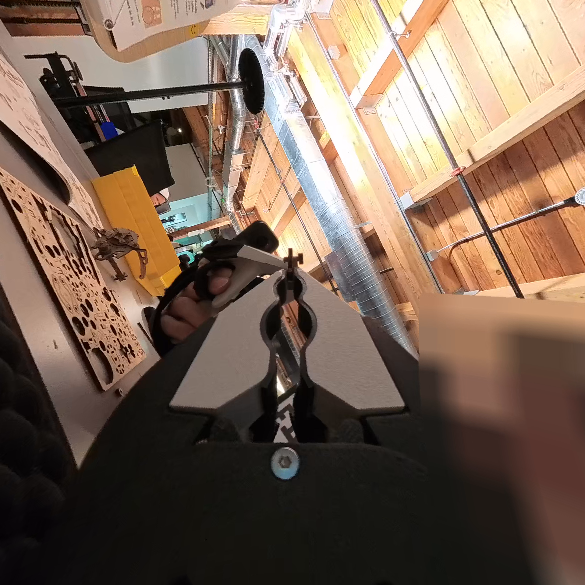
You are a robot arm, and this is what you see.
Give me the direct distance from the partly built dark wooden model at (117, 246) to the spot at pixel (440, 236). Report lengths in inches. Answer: 121.5 inches
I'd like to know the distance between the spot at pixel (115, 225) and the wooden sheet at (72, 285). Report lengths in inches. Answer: 17.5 inches
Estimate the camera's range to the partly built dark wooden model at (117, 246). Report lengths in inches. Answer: 13.4 inches
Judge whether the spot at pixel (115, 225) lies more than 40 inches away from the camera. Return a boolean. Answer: false
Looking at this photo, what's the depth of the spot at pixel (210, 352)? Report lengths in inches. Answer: 3.2 inches
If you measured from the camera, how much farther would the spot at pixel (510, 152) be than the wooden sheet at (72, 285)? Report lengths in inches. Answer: 69.5 inches
